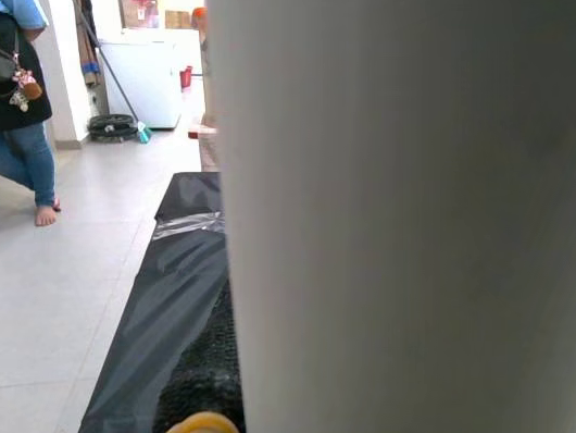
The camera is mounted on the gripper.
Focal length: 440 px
Input: is the camera less than 0.1 meters away from the spot at pixel (567, 385)
Output: yes
Input: Which is at less depth: the spot at pixel (515, 51) or the spot at pixel (113, 358)?
Output: the spot at pixel (515, 51)
Input: 0.086 meters — is the spot at pixel (359, 307) closer than that to the camera?
Output: yes
Input: Quick one: depth of the spot at pixel (396, 148)?
Output: 0.044 meters
Input: What's the camera's distance to the spot at pixel (572, 350)?
Output: 0.050 meters
Input: I need to know: is the spot at pixel (117, 333) over 0.3 meters from the camera?
Output: yes
Input: Judging from the image, how far is the spot at pixel (567, 385) from the spot at pixel (359, 307)?
Output: 0.029 meters
Input: How far is the spot at pixel (113, 358) to the spot at pixel (117, 333)?
Output: 0.034 meters
